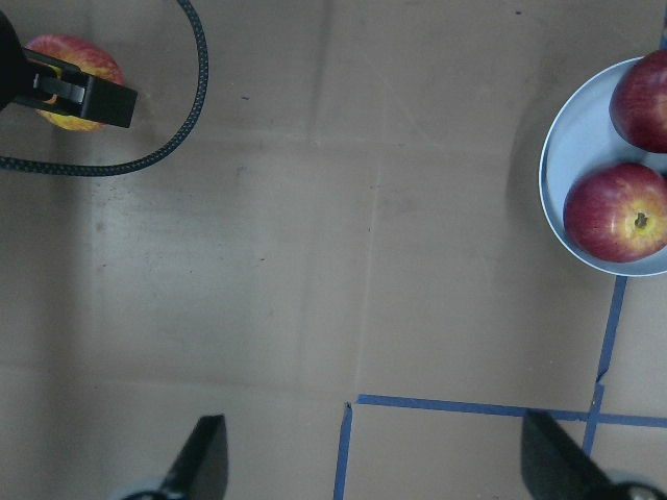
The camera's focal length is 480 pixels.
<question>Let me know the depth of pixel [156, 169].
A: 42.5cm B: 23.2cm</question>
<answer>A: 42.5cm</answer>
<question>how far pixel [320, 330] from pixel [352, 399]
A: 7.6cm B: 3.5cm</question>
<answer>A: 7.6cm</answer>
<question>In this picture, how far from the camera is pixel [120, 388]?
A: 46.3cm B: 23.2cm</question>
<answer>A: 46.3cm</answer>
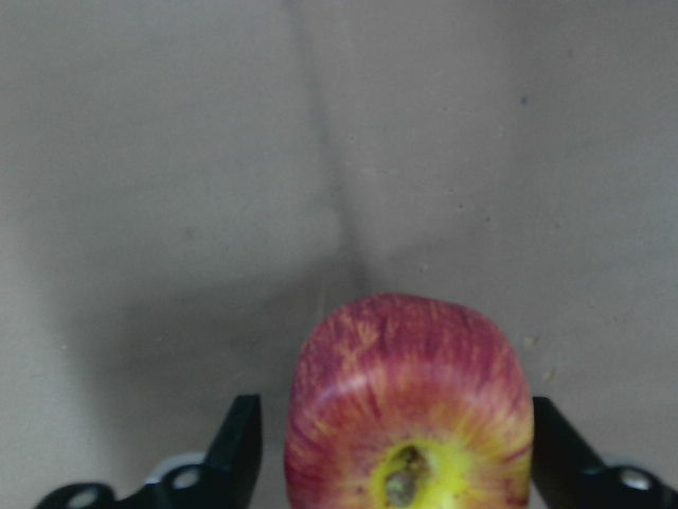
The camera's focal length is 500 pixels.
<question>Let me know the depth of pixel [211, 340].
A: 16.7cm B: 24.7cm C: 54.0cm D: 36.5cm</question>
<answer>A: 16.7cm</answer>
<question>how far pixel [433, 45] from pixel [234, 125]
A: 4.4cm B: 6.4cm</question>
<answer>B: 6.4cm</answer>
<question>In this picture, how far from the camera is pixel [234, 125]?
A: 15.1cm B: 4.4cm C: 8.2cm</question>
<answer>A: 15.1cm</answer>
